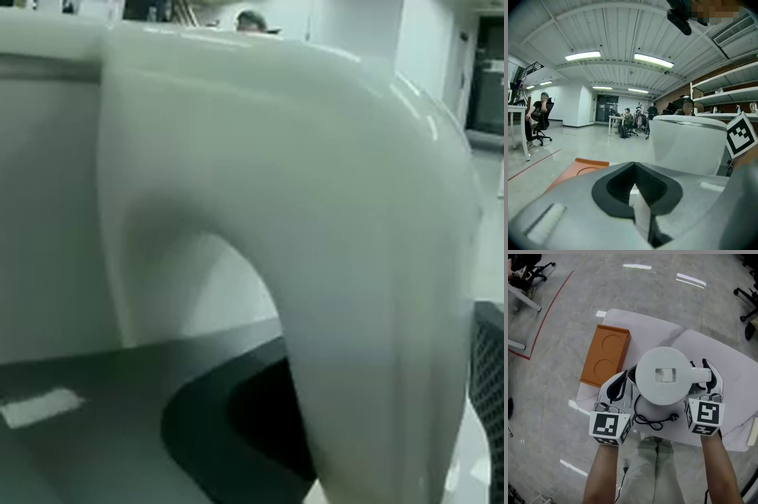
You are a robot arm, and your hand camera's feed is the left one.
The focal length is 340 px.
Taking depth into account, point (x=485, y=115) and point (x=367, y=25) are 2.42 m apart.
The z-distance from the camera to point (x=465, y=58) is 3.95 m.
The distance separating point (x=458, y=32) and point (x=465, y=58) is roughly 0.47 m.
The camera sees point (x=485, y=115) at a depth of 4.09 m.
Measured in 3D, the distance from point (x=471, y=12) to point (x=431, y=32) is 1.06 m.
